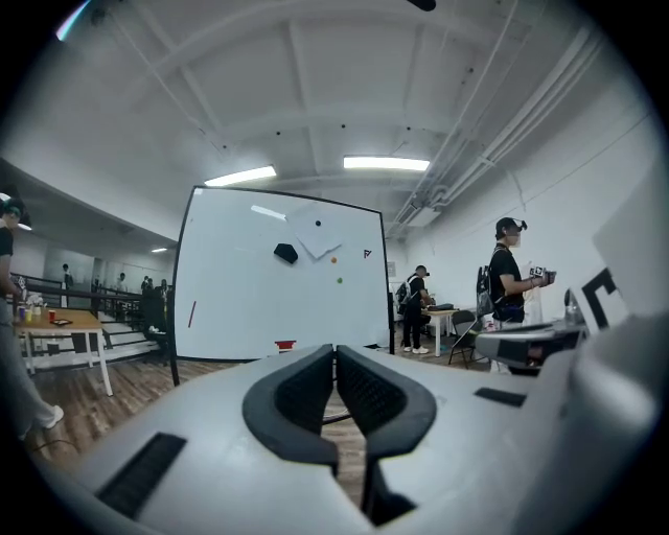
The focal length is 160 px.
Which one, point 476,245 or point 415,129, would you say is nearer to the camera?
point 415,129

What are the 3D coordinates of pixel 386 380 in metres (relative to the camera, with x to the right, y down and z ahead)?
(0.023, 0.051, 0.060)

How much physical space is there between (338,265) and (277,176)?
3.187 m

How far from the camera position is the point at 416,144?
89.32 inches

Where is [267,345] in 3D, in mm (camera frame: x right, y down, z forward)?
(-316, 370, 674)

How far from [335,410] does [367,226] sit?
1.628 meters

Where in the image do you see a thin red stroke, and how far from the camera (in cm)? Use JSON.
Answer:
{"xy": [192, 312], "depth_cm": 56.9}

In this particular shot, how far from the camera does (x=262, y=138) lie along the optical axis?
7.060 feet

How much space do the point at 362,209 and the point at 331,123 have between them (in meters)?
2.146

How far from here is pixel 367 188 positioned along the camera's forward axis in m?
3.319

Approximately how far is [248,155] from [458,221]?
451.8cm

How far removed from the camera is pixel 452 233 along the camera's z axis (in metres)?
3.113

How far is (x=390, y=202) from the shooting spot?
3.917 meters

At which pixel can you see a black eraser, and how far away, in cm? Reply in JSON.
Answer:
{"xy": [286, 253], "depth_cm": 76.2}

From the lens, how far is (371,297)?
3.084ft

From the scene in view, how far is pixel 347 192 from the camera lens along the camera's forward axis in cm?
360.1

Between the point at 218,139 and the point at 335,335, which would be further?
the point at 218,139

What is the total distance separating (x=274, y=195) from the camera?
32.16 inches

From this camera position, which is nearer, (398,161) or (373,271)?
(373,271)
